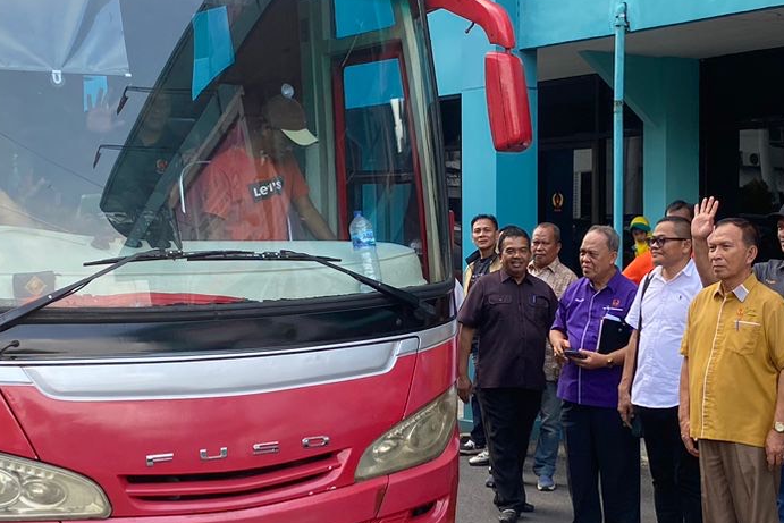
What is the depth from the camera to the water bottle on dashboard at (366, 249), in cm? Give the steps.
Opposite edges: (359, 212), (367, 278)
Actual size parallel to the image plane ≈ 26.3 cm
Size in the image = √((367 - 359)² + (278 - 212)²) = 66 px
Focal length ≈ 1350 px
Depth = focal length × actual size / size in the image = 1350 × 26.3 / 66 = 538.0 cm
